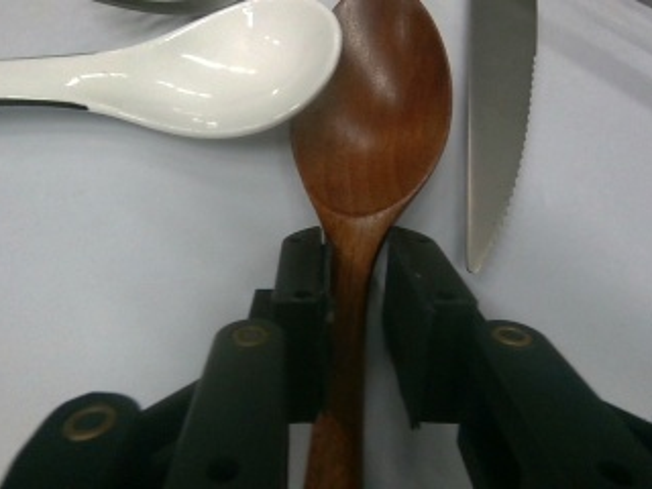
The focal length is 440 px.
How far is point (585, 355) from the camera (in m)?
0.108
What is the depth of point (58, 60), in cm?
12.4
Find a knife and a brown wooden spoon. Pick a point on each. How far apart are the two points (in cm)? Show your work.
Knife: at (496, 113), depth ≈ 12.4 cm
Brown wooden spoon: at (373, 123), depth ≈ 10.1 cm
Offset in the image plane ≈ 3.9 cm
Depth offset = 12.4 − 10.1 = 2.3 cm
Total distance = √(offset in the image plane² + depth offset²) = √(3.9² + 2.3²) = 4.5 cm
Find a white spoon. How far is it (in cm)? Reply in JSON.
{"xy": [206, 66], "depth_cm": 12.0}
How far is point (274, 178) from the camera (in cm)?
12.6
